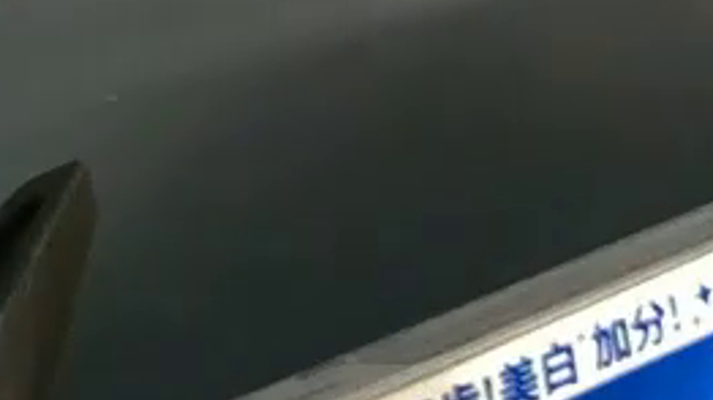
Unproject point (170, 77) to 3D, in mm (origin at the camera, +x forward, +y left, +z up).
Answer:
(162, 34, 22)

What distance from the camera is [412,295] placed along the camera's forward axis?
165 millimetres

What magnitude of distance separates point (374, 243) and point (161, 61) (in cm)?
5.1

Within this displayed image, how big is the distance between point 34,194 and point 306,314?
60 mm

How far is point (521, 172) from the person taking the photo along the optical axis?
0.18 metres

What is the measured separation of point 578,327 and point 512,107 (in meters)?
0.07

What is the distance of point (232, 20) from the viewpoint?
0.17 metres

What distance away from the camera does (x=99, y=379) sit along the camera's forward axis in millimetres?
148

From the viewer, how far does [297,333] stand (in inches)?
6.21

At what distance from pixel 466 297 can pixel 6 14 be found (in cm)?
9.8

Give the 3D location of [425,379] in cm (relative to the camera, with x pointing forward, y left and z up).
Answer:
(10.9, -0.9, -2.3)

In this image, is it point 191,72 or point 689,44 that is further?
point 689,44

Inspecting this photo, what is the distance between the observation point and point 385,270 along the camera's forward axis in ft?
0.54

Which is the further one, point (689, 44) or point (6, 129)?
point (689, 44)

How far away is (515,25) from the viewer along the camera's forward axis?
0.600 feet

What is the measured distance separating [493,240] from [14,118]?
0.296 ft

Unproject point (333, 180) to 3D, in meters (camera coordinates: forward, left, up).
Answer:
(0.166, 0.004, 0.003)

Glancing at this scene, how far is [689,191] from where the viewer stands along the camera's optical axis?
0.18 m

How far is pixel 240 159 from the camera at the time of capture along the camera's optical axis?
0.16 metres
